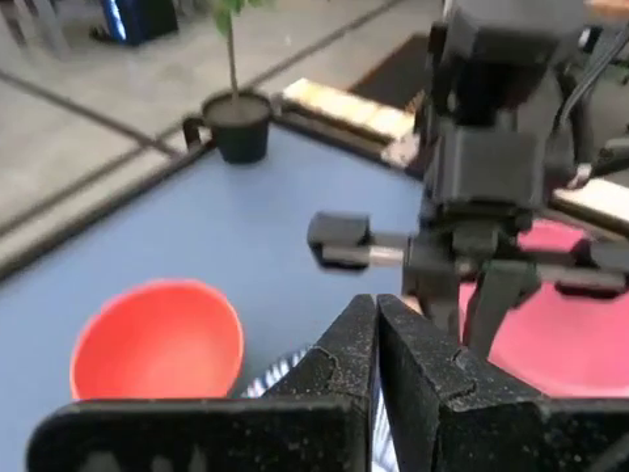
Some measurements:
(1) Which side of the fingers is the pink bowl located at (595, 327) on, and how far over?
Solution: 7.3 in right
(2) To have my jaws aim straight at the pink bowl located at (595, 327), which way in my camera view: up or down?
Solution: Down
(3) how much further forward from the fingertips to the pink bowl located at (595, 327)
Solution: ~7.1 in
